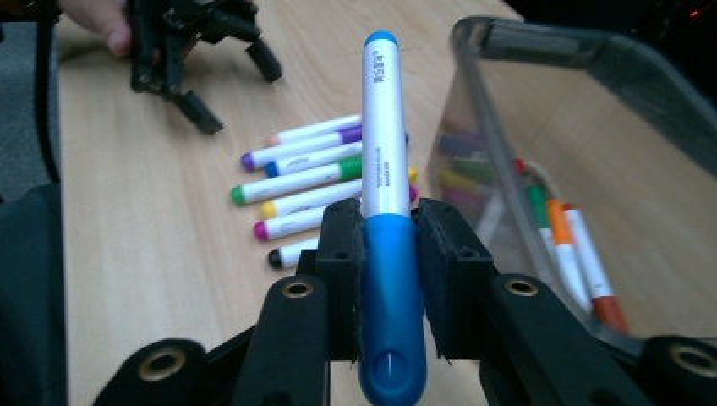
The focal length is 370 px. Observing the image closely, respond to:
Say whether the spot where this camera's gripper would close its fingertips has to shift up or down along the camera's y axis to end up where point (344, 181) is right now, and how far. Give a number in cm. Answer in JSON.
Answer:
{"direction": "up", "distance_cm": 2.5}

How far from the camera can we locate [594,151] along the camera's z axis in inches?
12.31

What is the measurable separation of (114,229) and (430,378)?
0.24 m

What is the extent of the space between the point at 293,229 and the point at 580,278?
8.63 inches

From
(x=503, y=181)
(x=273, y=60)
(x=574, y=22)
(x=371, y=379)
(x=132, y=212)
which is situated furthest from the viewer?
(x=574, y=22)

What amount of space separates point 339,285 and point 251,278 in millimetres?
203

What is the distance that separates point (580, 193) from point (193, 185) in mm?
334

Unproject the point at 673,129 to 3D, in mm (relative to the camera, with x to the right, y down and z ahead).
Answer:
(217, -51, 250)

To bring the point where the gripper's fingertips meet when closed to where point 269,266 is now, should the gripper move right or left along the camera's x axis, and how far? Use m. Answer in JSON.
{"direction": "left", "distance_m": 0.072}

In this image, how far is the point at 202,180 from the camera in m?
0.30

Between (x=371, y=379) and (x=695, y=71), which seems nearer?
(x=371, y=379)

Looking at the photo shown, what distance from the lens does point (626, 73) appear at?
0.28m

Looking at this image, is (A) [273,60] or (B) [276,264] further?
(A) [273,60]

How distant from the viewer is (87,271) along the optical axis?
24.3 centimetres

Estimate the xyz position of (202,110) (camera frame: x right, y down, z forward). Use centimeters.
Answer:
(-12.9, -7.7, 30.4)

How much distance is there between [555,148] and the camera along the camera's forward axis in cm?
34.2

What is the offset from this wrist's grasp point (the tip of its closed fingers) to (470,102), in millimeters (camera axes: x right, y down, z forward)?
(54, -63, 92)

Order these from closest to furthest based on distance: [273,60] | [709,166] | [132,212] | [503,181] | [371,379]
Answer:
1. [371,379]
2. [503,181]
3. [709,166]
4. [132,212]
5. [273,60]

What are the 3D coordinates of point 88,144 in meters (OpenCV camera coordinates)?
(-0.223, -0.049, 0.303)

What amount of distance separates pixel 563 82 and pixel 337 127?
7.66 inches

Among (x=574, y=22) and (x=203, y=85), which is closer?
(x=203, y=85)

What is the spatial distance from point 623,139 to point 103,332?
393 mm

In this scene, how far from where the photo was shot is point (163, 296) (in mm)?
241

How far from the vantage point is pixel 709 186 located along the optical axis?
0.23 meters

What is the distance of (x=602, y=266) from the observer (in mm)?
309

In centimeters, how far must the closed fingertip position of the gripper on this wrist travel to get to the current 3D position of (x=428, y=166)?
23.0

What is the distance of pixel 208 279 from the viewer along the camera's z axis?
25.3 centimetres
